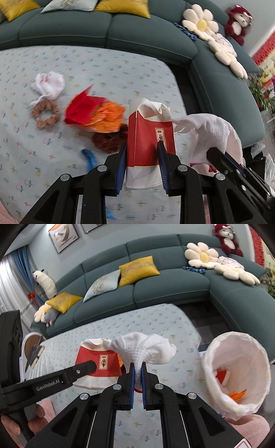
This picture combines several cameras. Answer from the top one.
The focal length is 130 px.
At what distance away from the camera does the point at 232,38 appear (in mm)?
1171

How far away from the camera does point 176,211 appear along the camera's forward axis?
0.722ft

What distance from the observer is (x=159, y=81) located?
1.351 feet

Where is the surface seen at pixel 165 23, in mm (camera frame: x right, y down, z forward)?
(232, -749, 862)

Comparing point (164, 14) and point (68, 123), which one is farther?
point (164, 14)

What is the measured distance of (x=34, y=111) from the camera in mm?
223

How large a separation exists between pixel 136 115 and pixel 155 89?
28.8 centimetres

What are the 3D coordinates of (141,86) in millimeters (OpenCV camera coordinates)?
(12, -76, 374)

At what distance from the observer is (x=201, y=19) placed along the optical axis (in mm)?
996

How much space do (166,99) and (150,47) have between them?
0.57m

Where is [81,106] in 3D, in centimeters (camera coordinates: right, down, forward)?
(-12.0, -1.1, 25.2)

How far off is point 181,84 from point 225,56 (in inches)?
20.31

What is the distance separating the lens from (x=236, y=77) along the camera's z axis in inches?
30.84

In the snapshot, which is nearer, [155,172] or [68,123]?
[155,172]

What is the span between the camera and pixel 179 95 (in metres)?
0.41

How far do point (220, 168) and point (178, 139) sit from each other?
0.21m

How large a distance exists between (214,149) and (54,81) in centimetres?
35.8

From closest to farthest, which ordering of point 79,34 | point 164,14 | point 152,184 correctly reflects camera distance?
point 152,184 < point 79,34 < point 164,14

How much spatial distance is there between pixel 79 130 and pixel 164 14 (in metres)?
1.30

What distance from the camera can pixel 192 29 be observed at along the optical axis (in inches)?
40.11

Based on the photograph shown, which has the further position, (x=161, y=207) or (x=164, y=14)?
(x=164, y=14)

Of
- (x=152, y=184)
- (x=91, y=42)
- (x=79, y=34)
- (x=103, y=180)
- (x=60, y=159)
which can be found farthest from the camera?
(x=91, y=42)

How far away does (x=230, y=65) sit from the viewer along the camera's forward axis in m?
0.80
